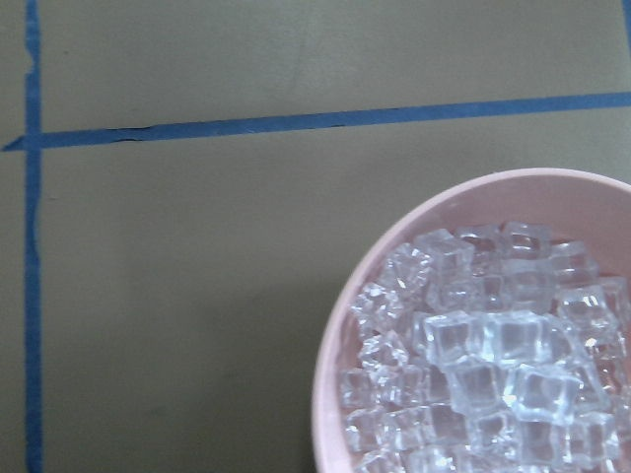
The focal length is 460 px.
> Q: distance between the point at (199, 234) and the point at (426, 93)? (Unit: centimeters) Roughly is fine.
17
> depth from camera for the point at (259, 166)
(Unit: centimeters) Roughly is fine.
29
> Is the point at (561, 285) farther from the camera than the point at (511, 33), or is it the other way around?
point at (511, 33)
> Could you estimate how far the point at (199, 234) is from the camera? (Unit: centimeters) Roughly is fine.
29
